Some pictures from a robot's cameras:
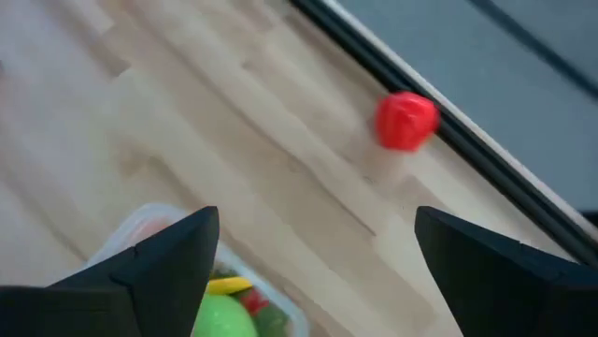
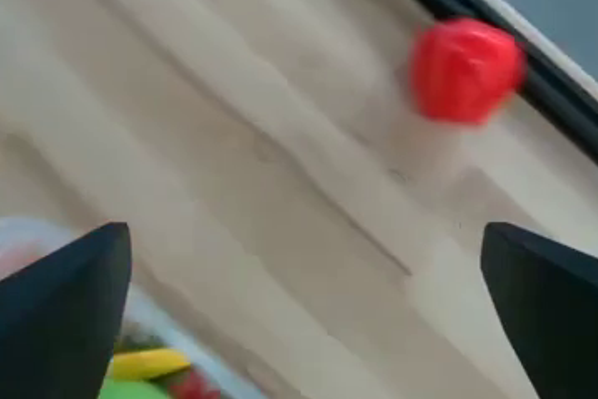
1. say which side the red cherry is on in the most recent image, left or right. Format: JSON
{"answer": "right"}
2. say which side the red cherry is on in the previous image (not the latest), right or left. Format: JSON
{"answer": "right"}
